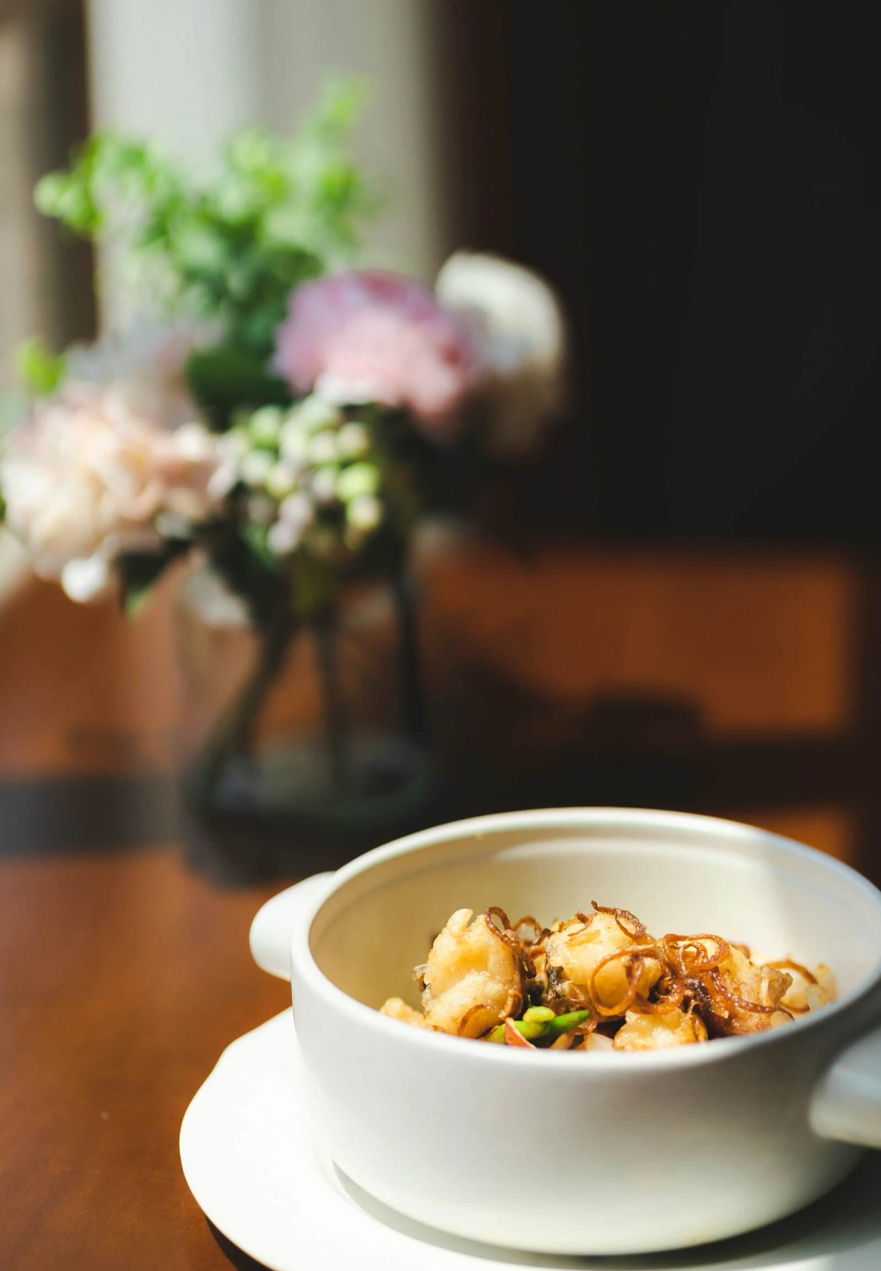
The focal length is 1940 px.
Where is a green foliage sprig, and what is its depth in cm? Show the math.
Position in the image: (225, 217)
Edge pixels: (47, 215), (378, 205)
Span in pixels = √((378 - 47)² + (215 - 205)²) = 331 px
Actual span ≈ 13.9 cm
Distance from the camera = focal length × actual span / span in pixels = 1940 × 13.9 / 331 = 81.5 cm
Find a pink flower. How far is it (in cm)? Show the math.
Position in the image: (378, 347)
Edge pixels: (289, 317), (474, 380)
Span in pixels = √((474 - 289)² + (380 - 317)²) = 195 px
Actual span ≈ 7.6 cm
Distance from the camera = focal length × actual span / span in pixels = 1940 × 7.6 / 195 = 75.6 cm
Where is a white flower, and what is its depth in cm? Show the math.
Position in the image: (511, 343)
Edge pixels: (483, 254), (537, 442)
Span in pixels = √((537 - 483)² + (442 - 254)²) = 196 px
Actual span ≈ 8.2 cm
Distance from the camera = focal length × actual span / span in pixels = 1940 × 8.2 / 196 = 81.2 cm
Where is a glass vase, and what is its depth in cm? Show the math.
Position in the image: (300, 730)
Edge pixels: (272, 874), (343, 590)
Span in pixels = √((343 - 272)² + (874 - 590)²) = 293 px
Actual span ≈ 12.1 cm
Distance from the camera = focal length × actual span / span in pixels = 1940 × 12.1 / 293 = 80.1 cm
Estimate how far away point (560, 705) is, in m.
0.92
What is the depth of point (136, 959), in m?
0.69
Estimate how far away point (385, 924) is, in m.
0.56
